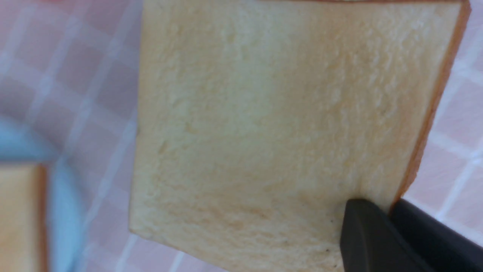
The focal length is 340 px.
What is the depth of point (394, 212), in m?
0.106
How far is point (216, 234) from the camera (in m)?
0.122
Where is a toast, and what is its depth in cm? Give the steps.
Pixel: (286, 113)
Opposite edges: (137, 135), (427, 135)
Size in the image = 427 - 137 = 290 px
True size: about 9.6 cm
Depth = focal length * true size / size in the image = 340 * 9.6 / 290 = 11.3 cm
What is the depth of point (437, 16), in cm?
9.3
